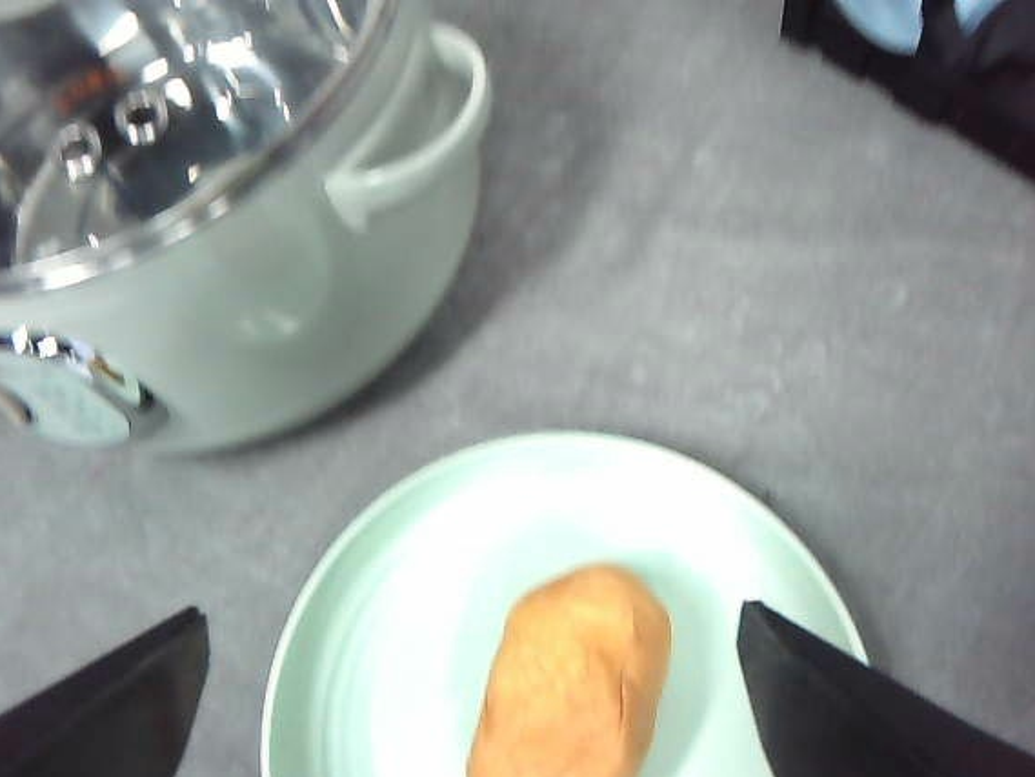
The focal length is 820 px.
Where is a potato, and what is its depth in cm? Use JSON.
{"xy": [581, 663], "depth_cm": 24.1}
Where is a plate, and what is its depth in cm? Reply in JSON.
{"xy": [388, 646], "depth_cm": 31.0}
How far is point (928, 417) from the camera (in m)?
0.31
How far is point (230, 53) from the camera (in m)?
0.40
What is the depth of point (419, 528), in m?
0.32
